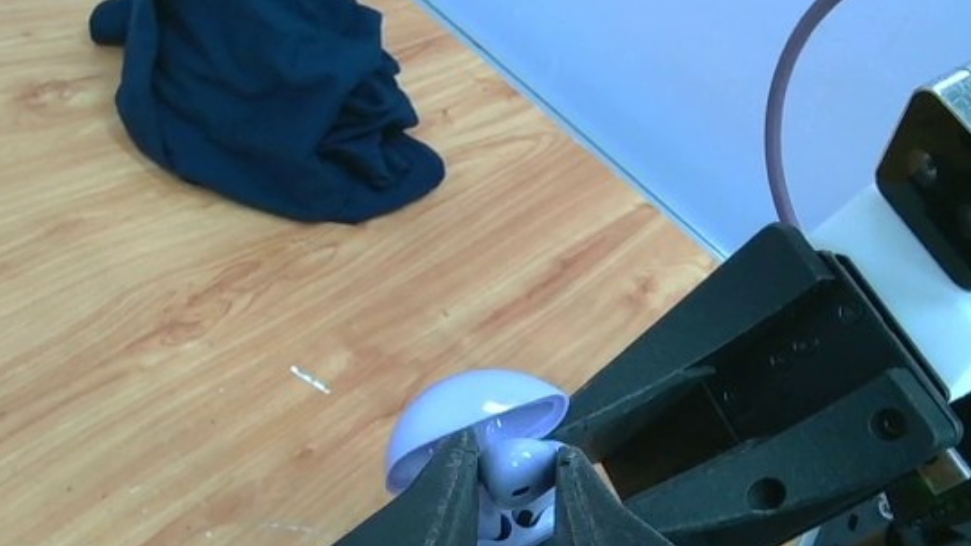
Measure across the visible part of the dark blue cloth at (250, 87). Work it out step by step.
Real size: about 17.3 cm
Endpoints: (132, 138), (379, 33)
Size in pixels = sqrt((379 - 132)^2 + (138 - 33)^2) = 268 px
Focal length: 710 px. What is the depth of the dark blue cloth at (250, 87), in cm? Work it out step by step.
Distance = focal length * real size / size in pixels = 710 * 17.3 / 268 = 45.8 cm
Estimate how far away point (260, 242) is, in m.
0.444
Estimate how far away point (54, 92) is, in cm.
44.6
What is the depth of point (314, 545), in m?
0.350
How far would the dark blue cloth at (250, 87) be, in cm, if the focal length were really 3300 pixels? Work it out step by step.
Distance = focal length * real size / size in pixels = 3300 * 17.3 / 268 = 213.0 cm
